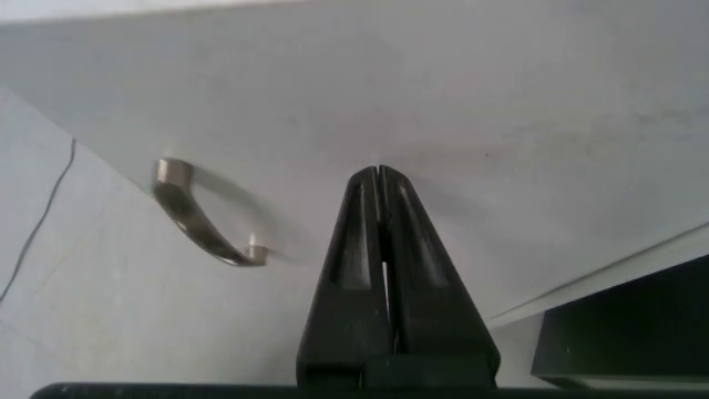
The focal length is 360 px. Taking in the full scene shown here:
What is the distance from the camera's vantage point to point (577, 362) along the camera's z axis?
63.7 centimetres

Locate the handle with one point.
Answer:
(195, 224)
